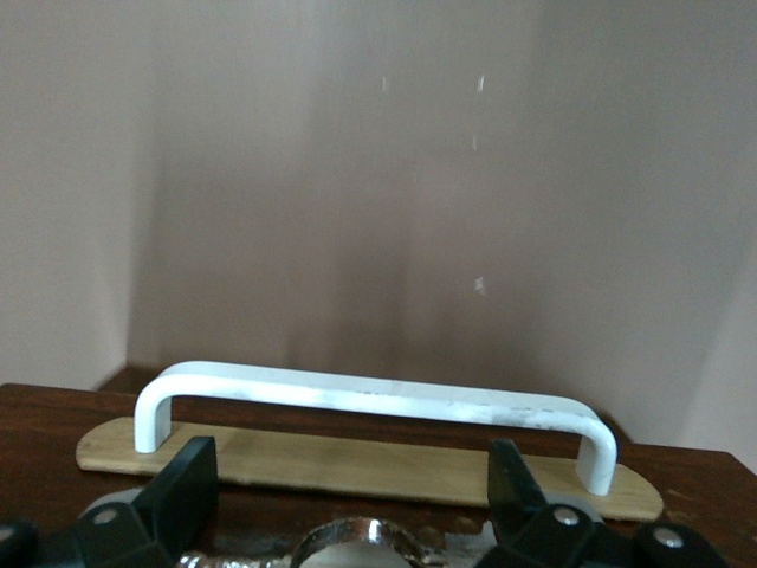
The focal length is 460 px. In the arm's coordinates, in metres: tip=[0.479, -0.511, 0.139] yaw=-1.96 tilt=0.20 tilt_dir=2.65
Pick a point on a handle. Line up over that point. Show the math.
Handle: pixel (379, 401)
Going straight down, the gripper lands at: (371, 319)
Error right in the image ≈ 0.009 m
Error up in the image ≈ 0.022 m (measured parallel to the ground, though from here the point appears below the landing spot)
Image right, in the arm's axes = (cos(yaw), sin(yaw)) = (cos(-1.96), sin(-1.96)) = (-0.379, -0.925)
Image up, in the arm's axes = (-sin(yaw), cos(yaw)) = (0.925, -0.379)
Move = error right * image right + error up * image up = 0.009 * (-0.379, -0.925) + 0.022 * (0.925, -0.379) = (0.017, -0.017) m
Target = tip + move = (0.479, -0.511) + (0.017, -0.017) = (0.496, -0.528) m
Distance to move = sqrt(0.017^2 + (-0.017)^2) = 0.024 m
Lined up already (within 0.02 m)? 0.024 >= 0.02, so no
